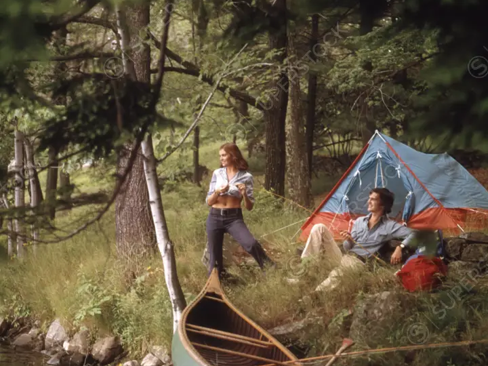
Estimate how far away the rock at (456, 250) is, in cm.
818.0
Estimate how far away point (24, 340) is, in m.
10.12
